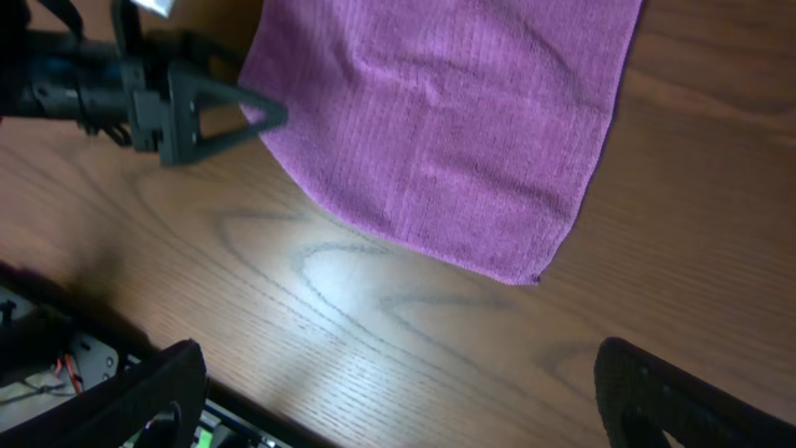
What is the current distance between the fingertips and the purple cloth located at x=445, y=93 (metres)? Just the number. 0.275
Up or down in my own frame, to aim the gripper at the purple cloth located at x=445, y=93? up
